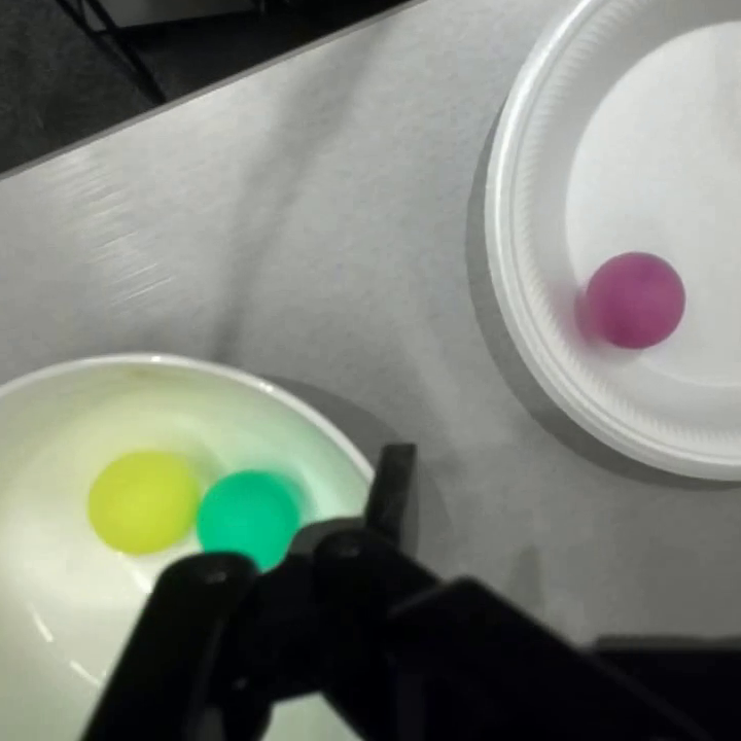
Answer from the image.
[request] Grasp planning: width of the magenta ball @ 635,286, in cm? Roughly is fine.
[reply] approximately 4 centimetres
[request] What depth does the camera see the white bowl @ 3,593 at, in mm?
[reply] approximately 282 millimetres
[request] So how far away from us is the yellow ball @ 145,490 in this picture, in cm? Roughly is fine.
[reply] approximately 29 centimetres
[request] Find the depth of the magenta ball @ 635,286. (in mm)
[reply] approximately 287 millimetres
